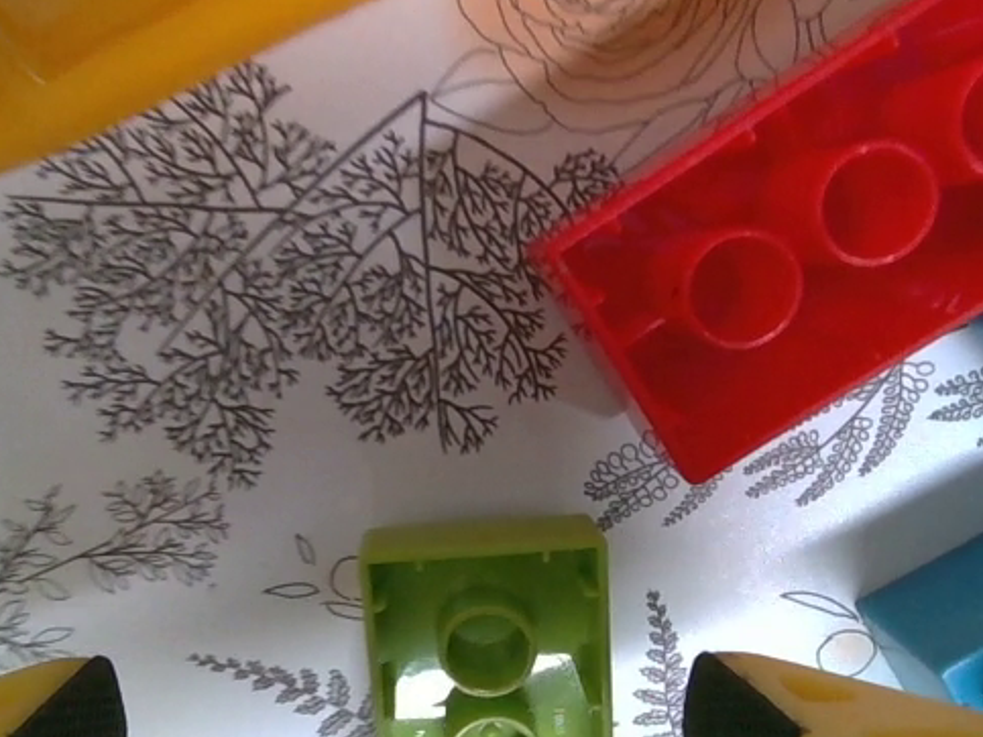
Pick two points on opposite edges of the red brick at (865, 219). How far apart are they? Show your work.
Actual size ≈ 3.2 cm
Endpoints: (780, 87), (940, 334)
Size in pixels = sqrt((940 - 780)^2 + (334 - 87)^2) = 294 px
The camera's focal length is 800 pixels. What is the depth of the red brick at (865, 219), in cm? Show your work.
Depth = focal length * actual size / size in pixels = 800 * 3.2 / 294 = 8.7 cm
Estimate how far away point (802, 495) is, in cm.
11.2
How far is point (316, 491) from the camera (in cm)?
11.4
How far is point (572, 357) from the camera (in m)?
0.11
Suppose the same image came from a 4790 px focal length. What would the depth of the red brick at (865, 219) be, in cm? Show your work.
Depth = focal length * actual size / size in pixels = 4790 * 3.2 / 294 = 52.1 cm
